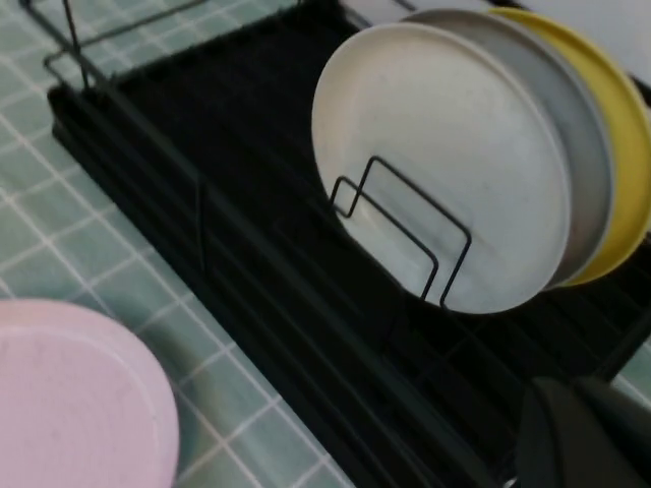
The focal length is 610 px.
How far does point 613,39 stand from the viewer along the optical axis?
0.474 meters

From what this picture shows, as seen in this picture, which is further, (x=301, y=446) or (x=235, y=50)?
(x=235, y=50)

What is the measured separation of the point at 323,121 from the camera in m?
0.415

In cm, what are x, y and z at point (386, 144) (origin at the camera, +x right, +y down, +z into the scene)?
(4.5, -6.9, 40.0)

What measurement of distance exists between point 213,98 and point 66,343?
248 mm

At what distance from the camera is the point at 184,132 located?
0.504 metres

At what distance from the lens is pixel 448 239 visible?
1.292ft

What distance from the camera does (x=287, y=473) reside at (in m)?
0.373

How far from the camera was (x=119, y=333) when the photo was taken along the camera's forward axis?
1.278 feet

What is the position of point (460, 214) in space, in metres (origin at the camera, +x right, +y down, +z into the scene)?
(0.088, -0.023, 0.380)

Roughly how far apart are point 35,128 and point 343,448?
0.351 metres

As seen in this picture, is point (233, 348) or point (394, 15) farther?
point (394, 15)

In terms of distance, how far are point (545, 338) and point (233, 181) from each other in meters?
0.257

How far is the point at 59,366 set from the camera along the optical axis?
38.3 cm

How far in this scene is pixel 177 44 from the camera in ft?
1.905

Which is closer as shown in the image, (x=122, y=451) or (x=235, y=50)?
(x=122, y=451)

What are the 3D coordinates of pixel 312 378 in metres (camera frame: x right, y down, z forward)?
(-0.003, 0.081, 0.390)

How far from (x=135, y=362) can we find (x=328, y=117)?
7.94 inches

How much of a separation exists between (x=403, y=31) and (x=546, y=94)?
8.6cm

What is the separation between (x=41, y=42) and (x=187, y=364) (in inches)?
13.60

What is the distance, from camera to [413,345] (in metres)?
0.412
